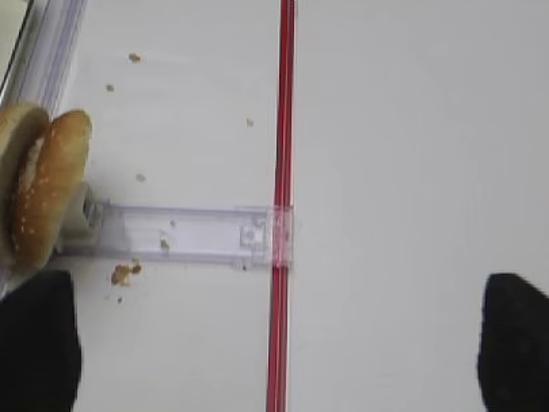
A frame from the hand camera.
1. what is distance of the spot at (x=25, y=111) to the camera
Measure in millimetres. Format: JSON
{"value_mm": 344}
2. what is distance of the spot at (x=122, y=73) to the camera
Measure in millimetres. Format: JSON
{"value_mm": 470}
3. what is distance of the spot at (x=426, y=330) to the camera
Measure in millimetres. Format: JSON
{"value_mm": 386}
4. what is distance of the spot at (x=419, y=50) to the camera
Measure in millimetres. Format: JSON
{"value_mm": 491}
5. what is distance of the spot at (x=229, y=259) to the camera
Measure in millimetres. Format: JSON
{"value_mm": 403}
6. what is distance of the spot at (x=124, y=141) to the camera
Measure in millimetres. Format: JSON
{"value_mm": 441}
